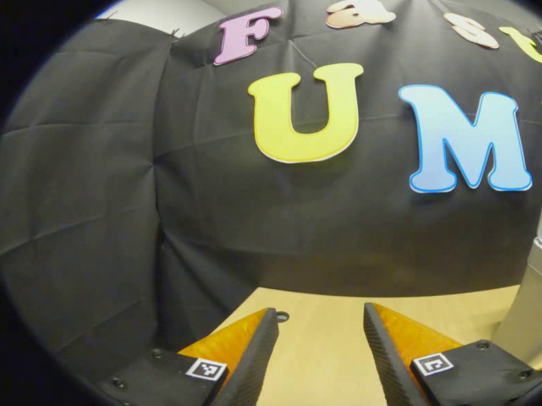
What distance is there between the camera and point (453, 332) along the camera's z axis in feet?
1.022

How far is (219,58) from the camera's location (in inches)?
26.33

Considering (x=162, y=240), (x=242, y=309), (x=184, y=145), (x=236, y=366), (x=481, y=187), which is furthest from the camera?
(x=162, y=240)

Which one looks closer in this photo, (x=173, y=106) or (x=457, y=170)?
(x=457, y=170)

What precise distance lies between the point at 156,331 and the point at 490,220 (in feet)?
4.278

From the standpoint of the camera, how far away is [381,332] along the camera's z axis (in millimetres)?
86

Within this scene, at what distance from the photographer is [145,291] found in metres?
0.743

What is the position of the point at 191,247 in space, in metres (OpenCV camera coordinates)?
(-0.332, 0.197, 0.843)

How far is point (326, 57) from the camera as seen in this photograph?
49.8cm

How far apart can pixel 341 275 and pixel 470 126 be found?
1.951 feet

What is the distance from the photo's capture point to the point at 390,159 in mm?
471

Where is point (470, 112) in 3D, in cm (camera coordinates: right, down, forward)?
(48.4, -28.1, 34.2)

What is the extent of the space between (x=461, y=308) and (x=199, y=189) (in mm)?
961

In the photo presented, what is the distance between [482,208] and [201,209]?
0.881 metres

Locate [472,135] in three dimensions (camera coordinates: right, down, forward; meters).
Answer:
(0.481, -0.204, 0.351)

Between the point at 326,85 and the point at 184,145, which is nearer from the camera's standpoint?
the point at 326,85

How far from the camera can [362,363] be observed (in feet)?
1.043

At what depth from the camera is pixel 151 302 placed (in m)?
0.755

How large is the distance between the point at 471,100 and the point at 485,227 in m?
0.396

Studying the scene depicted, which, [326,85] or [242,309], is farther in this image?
[242,309]

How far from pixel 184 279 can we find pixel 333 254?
67.0 centimetres

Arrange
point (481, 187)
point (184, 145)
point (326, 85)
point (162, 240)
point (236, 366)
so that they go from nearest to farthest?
1. point (236, 366)
2. point (481, 187)
3. point (326, 85)
4. point (184, 145)
5. point (162, 240)

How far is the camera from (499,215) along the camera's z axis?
341 mm
